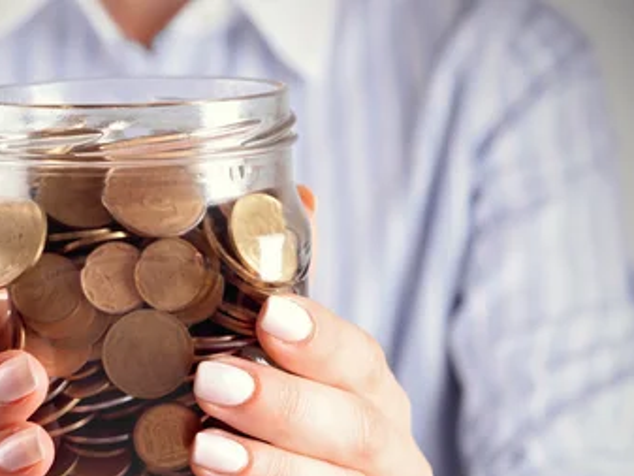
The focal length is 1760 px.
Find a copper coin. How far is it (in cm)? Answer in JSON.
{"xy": [155, 200], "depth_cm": 41.0}
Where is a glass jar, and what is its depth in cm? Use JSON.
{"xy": [123, 350], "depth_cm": 40.9}
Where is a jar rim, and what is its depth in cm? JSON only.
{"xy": [117, 102], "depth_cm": 46.7}
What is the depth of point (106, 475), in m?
0.419
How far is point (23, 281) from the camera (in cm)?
41.9
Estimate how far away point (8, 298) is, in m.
0.427
